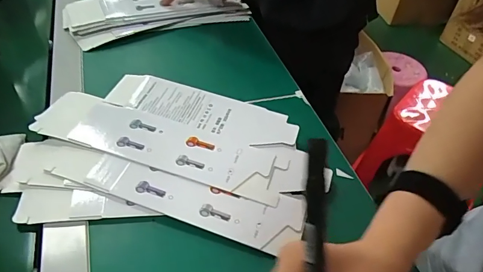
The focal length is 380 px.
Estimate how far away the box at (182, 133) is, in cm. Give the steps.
Opposite edges: (53, 103), (303, 182)
Actual size ≈ 31.6 cm
Size in pixels = √((303 - 53)² + (182 - 103)²) = 262 px
Depth = focal length · actual size / size in pixels = 380 · 31.6 / 262 = 45.8 cm
